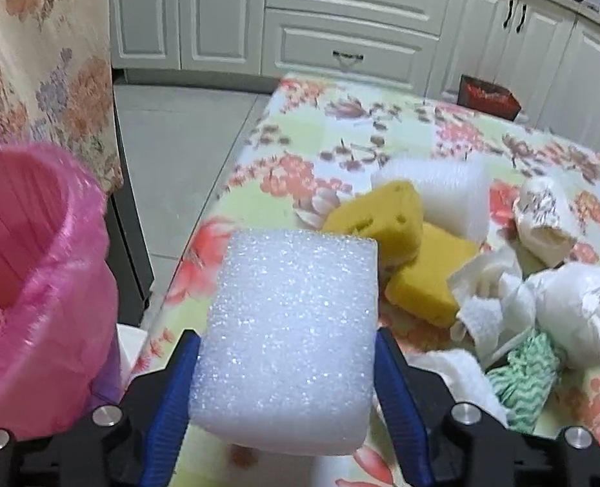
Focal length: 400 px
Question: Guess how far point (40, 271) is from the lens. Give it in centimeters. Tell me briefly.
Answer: In camera coordinates, point (40, 271) has a depth of 13.7 cm.

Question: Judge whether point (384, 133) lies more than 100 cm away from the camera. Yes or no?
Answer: No

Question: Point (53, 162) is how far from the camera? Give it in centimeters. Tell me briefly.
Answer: The camera sees point (53, 162) at a depth of 19.6 cm.

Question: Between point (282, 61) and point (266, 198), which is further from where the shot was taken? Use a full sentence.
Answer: Of point (266, 198) and point (282, 61), the one with the larger depth is point (282, 61).

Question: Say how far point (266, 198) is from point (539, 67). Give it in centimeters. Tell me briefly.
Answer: Point (266, 198) and point (539, 67) are 169.1 cm apart.

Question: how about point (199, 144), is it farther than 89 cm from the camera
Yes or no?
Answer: Yes

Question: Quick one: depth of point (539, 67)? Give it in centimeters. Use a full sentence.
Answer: As far as I can tell, point (539, 67) is 138.7 cm from the camera.

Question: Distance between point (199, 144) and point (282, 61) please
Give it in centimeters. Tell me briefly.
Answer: As the crow flies, point (199, 144) to point (282, 61) is 53.8 cm.

